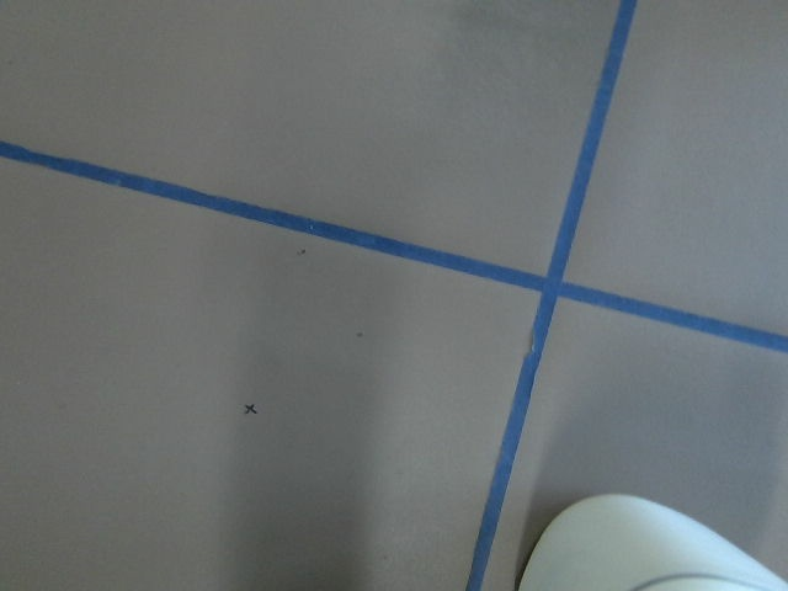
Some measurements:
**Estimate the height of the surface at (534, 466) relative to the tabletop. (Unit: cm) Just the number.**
0.0

